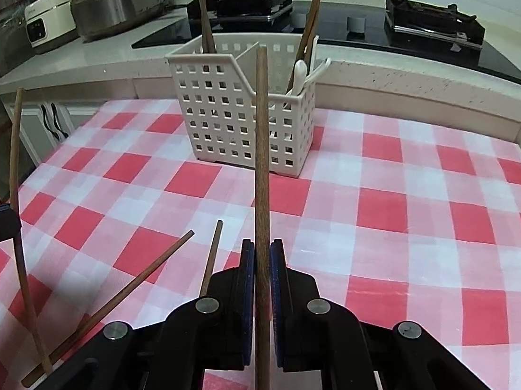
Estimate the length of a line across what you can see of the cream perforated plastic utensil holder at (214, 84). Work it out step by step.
Physical span ≈ 16.1 cm
Opposite edges: (228, 163), (253, 33)
Span in the image = sqrt((253 - 228)^2 + (163 - 33)^2) = 132 px
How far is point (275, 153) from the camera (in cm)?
32.3
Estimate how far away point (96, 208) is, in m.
0.329
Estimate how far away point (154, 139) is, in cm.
43.2
